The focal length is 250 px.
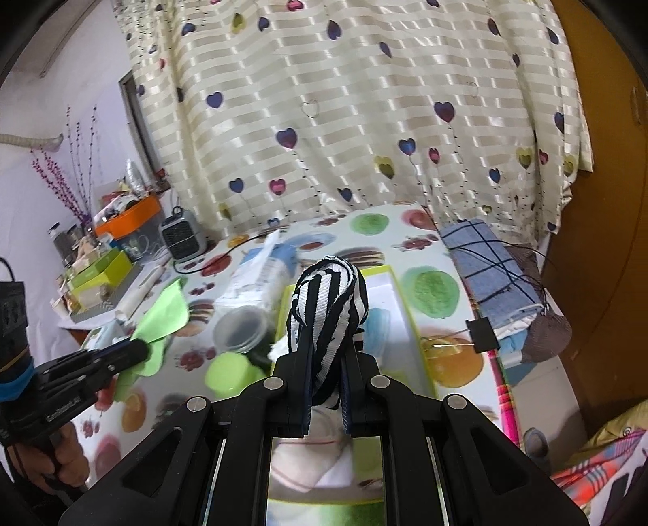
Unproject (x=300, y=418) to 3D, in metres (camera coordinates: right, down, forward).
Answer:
(-0.007, 0.044, 0.065)

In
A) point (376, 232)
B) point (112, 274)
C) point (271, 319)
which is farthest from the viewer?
point (112, 274)

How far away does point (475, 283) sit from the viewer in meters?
0.541

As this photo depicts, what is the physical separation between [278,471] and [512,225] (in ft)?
2.939

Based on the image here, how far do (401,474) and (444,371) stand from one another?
222 mm

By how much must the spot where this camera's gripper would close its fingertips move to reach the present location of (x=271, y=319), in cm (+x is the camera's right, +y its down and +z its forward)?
(-6.3, 2.3, 17.1)

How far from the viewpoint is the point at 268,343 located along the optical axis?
0.900 feet

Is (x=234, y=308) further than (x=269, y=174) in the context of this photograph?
No

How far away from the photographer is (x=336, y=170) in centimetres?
65.8

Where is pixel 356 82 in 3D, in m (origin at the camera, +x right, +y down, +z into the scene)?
(0.087, -0.482, 0.496)

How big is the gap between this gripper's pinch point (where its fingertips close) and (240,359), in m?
0.142

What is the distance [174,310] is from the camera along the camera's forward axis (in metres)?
0.169

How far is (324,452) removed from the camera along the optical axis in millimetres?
155

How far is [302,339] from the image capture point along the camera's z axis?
0.102 metres

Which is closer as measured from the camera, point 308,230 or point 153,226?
point 308,230

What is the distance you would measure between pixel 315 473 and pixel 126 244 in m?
0.959

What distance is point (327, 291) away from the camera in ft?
0.390

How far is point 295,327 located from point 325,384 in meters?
0.034

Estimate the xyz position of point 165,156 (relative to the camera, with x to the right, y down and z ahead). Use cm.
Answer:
(-46.9, -34.4, 58.2)

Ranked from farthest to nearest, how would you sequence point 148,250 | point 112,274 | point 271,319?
point 148,250 > point 112,274 > point 271,319

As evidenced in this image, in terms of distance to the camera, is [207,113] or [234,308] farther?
[207,113]

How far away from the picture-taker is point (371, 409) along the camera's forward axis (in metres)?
0.068

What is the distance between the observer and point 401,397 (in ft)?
0.218

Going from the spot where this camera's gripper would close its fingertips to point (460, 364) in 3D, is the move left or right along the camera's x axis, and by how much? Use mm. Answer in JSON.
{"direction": "right", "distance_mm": 146}

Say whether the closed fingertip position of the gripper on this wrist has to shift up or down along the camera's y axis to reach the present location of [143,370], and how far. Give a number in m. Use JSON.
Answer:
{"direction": "down", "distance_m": 0.042}

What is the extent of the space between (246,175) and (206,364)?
0.544 metres

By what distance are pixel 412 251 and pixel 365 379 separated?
0.355m
